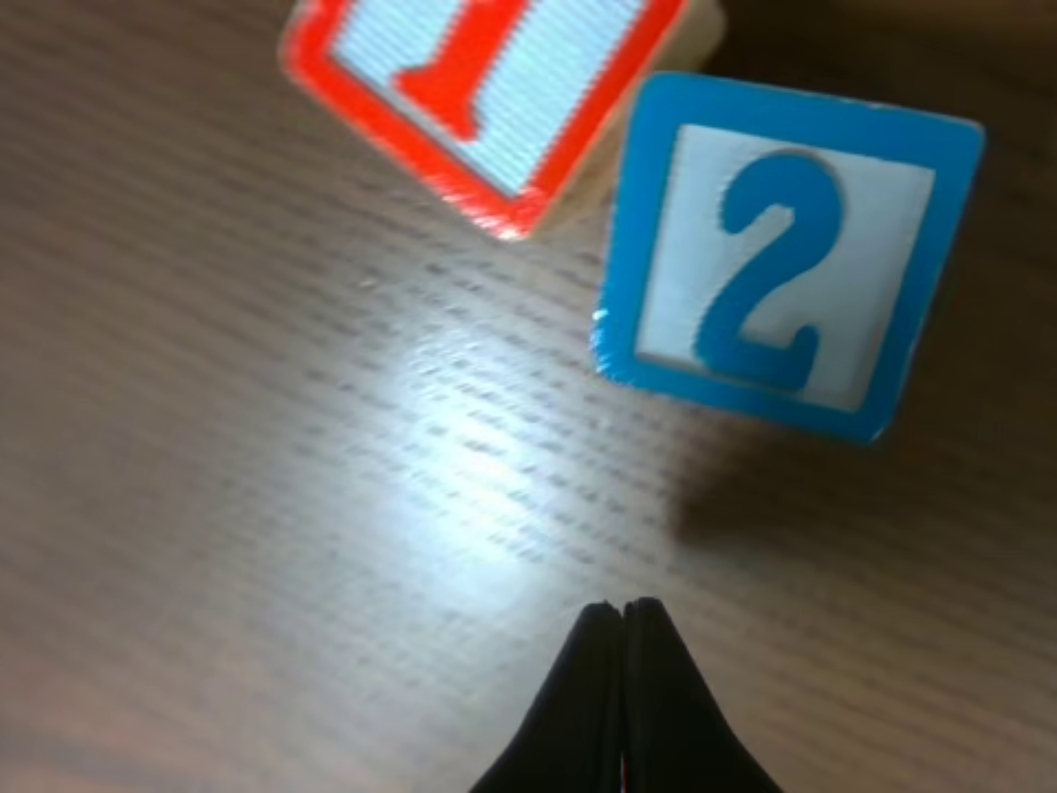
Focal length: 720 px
<question>Not the length, the width: how wide is the block at 791,197? A rough figure will do. Tell me briefly.</question>
<answer>30 millimetres wide.</answer>
